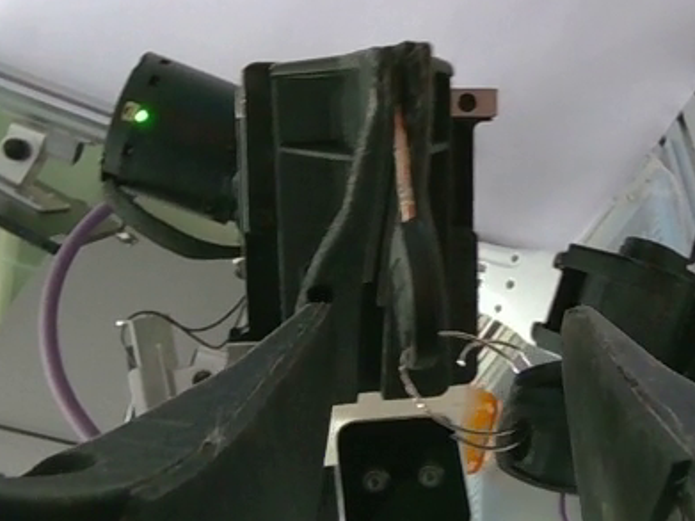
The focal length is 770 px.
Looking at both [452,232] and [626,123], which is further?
[626,123]

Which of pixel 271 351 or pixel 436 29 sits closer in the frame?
pixel 271 351

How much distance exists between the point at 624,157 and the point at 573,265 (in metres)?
0.342

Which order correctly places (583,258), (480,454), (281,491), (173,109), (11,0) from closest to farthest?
(281,491) → (173,109) → (583,258) → (11,0) → (480,454)

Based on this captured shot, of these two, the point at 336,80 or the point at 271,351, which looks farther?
the point at 336,80

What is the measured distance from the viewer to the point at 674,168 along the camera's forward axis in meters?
0.668

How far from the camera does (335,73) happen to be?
203 millimetres

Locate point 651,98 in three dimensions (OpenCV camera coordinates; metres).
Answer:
(0.286, -0.152, 0.687)

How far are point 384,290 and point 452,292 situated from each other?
0.115 ft

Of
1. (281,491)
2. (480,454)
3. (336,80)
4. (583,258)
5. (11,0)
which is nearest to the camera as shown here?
(281,491)

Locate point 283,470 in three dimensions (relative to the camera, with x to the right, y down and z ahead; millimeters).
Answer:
(-8, 27, 104)

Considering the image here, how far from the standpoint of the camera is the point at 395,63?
148 millimetres

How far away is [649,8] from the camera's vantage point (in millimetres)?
626

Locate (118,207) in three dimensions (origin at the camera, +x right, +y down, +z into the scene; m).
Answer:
(-0.082, -0.020, 0.293)

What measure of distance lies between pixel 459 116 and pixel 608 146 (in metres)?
0.545

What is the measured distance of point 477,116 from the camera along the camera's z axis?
23.9 cm

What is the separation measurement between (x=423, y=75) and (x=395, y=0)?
21.56 inches

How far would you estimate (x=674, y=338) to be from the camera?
422 mm

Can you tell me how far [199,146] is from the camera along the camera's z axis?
0.294 metres

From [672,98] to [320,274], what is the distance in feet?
1.964

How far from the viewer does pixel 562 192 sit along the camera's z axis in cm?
77.9

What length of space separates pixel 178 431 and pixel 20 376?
2478 mm

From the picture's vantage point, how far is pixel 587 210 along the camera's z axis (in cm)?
79.2
